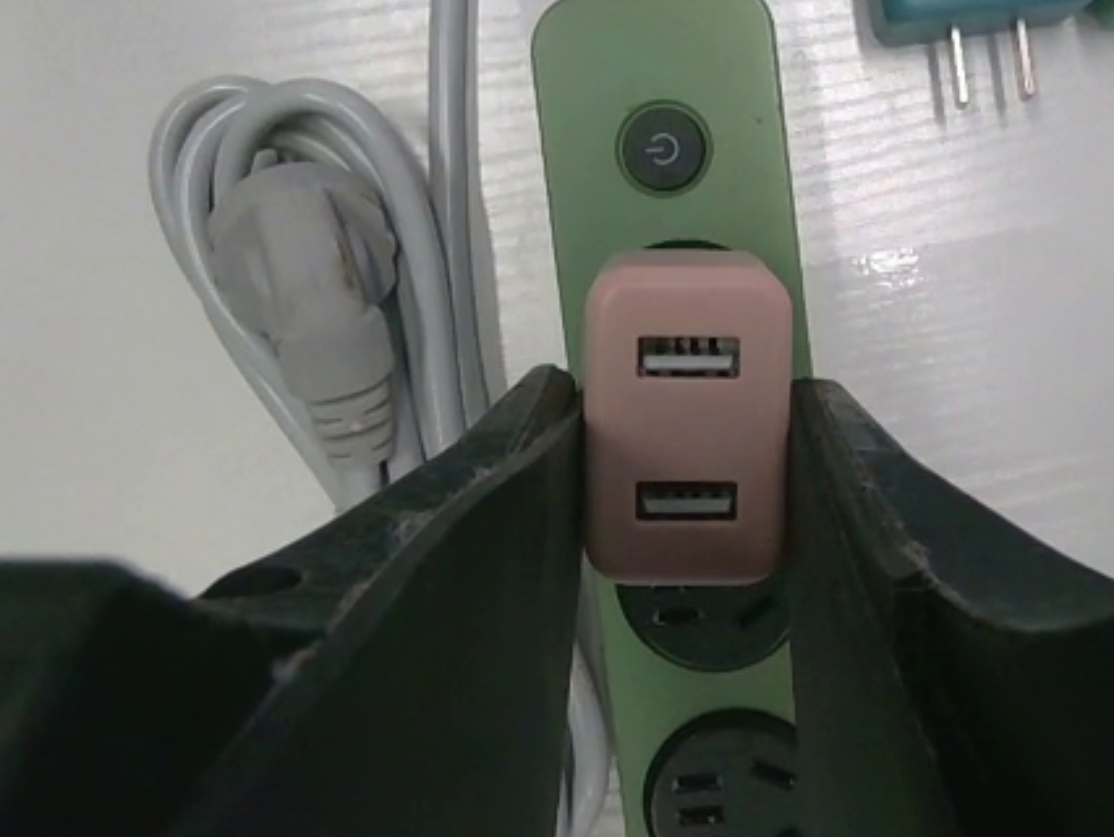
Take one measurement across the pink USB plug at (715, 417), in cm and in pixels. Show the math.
Real span ~ 2.4 cm
Opposite edges: (587, 417), (788, 417)
Apparent span = 788 - 587 = 201 px
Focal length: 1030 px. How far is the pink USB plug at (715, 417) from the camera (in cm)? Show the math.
Depth = focal length * real span / apparent span = 1030 * 2.4 / 201 = 12.3 cm
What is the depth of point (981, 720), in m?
0.052
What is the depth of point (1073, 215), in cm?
21.4
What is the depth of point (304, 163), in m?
0.189
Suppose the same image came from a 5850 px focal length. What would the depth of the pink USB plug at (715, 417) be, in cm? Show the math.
Depth = focal length * real span / apparent span = 5850 * 2.4 / 201 = 69.9 cm
